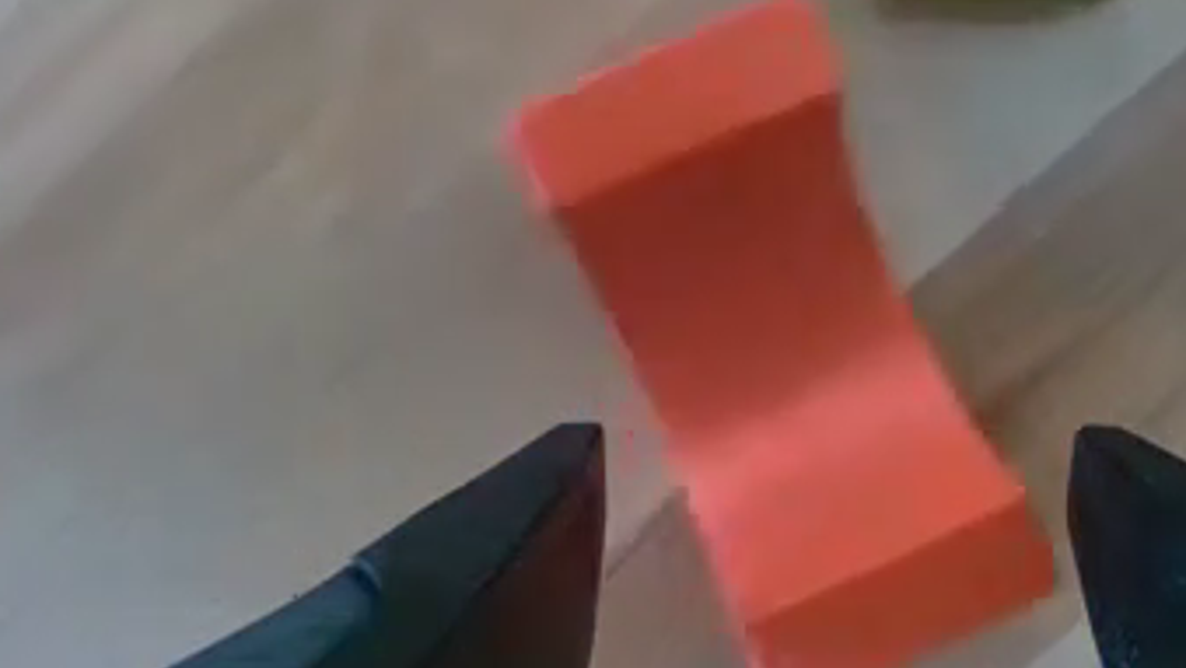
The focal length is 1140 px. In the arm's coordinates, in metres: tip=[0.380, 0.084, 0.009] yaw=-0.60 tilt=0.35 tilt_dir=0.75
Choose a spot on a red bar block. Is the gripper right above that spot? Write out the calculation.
Red bar block: at (851, 487)
Where the gripper would land: (853, 479)
Gap right in the image ~ 0.000 m
Gap up in the image ~ -0.001 m
Image right, in the arm's axes = (cos(yaw), sin(yaw)) = (cos(-0.60), sin(-0.60)) = (0.825, -0.565)
Image up, in the arm's axes = (-sin(yaw), cos(yaw)) = (0.565, 0.825)
Move = gap right * image right + gap up * image up = 0.000 * (0.825, -0.565) + (-0.001) * (0.565, 0.825) = (-0.001, -0.001) m
Goal = tip + move = (0.380, 0.084) + (-0.001, -0.001) = (0.379, 0.083) m
Length of the move = sqrt((-0.001)**2 + (-0.001)**2) = 0.001 m
Lined up (within 0.02 m)? 0.001 < 0.02, so yes
